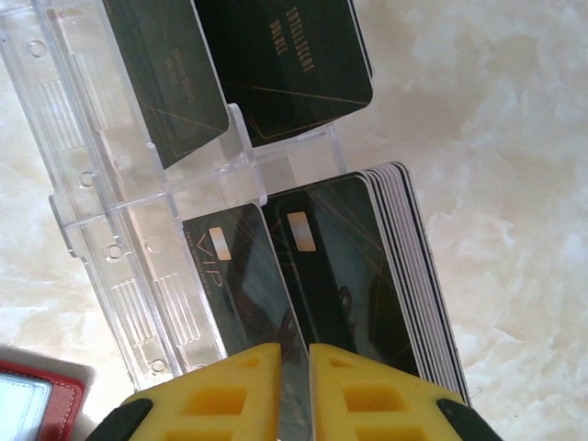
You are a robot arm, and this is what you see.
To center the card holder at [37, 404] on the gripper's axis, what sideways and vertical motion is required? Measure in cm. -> You'd move 12.1 cm to the left and 7.7 cm down.
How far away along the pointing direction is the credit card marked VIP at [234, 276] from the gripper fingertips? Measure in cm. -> 2.9 cm along the approach axis.
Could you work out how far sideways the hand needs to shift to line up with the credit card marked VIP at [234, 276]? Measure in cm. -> Probably 2.0 cm to the left.
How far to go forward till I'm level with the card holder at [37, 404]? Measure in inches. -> I'd say 1.8 in.
